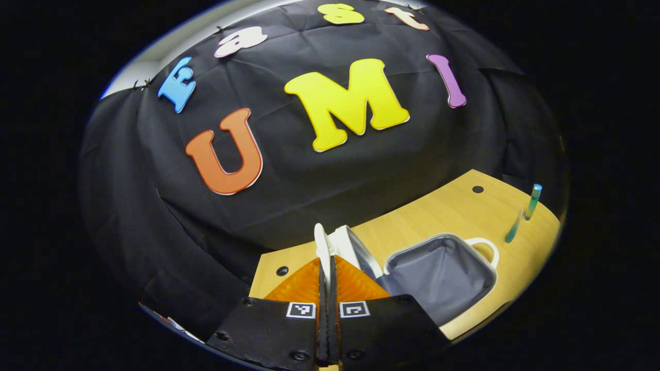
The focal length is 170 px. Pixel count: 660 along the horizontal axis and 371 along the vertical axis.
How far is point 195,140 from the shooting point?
40.6cm

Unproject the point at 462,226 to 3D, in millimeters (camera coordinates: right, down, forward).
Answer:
(417, 141, 373)

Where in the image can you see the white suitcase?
[355,247]

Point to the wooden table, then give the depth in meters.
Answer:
(428, 216), 0.487 meters

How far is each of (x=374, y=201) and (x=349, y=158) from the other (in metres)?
0.188

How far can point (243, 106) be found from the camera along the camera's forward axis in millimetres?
395

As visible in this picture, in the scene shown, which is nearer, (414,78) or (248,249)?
(414,78)

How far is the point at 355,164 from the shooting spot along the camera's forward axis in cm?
48.3

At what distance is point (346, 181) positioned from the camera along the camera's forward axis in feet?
1.639

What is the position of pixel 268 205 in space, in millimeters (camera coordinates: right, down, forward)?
(-197, 66, 505)

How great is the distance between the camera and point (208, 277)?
1.461 feet

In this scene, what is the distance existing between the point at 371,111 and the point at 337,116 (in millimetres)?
105

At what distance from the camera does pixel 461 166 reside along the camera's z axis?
52.2 centimetres

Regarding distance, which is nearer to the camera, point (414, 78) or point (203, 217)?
point (414, 78)

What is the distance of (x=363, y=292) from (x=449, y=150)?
2.133ft

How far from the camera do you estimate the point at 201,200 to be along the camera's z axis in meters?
0.471

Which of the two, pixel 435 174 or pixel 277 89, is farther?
pixel 435 174

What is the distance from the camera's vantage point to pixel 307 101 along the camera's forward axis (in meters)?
0.406

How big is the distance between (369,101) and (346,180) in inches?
11.20
